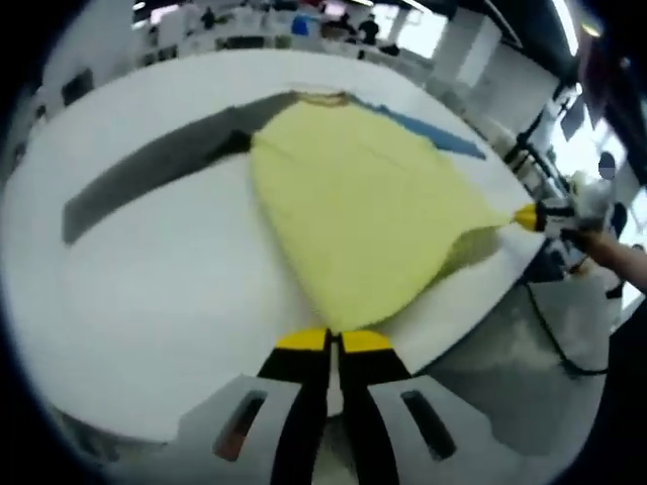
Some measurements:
the spot at [471, 83] minus the spot at [237, 353] depth (m) = 2.670
measured depth of the spot at [209, 321] (m) = 0.135
camera-to-spot at [424, 370] distance (m) = 0.155
distance from camera to the spot at [294, 73] (m) = 0.478
far object the spot at [305, 206] vs the spot at [312, 308] = spot at [305, 206]
